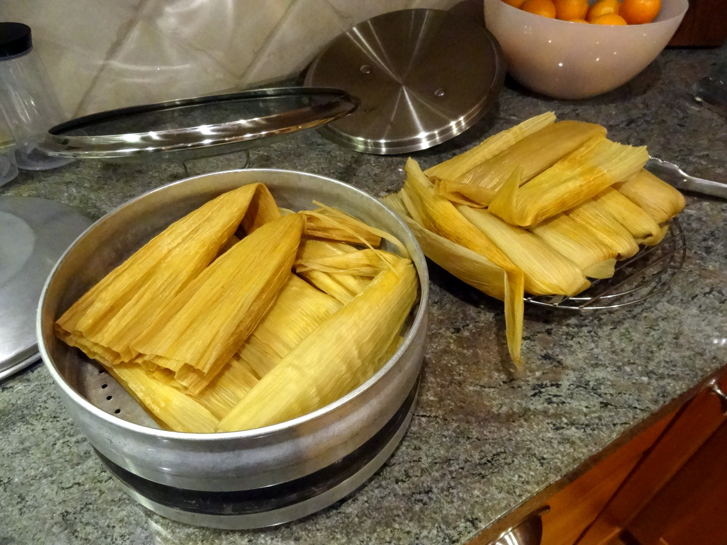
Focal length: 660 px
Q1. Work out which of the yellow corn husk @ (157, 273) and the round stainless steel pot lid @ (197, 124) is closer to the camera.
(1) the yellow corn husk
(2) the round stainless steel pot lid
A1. (1)

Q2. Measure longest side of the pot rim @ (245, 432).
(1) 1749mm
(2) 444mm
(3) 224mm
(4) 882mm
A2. (3)

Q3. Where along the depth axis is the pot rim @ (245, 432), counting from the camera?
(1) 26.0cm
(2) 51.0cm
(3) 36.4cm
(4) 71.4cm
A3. (3)

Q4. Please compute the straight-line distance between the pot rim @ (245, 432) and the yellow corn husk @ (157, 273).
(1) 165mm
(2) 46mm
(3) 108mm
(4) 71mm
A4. (1)

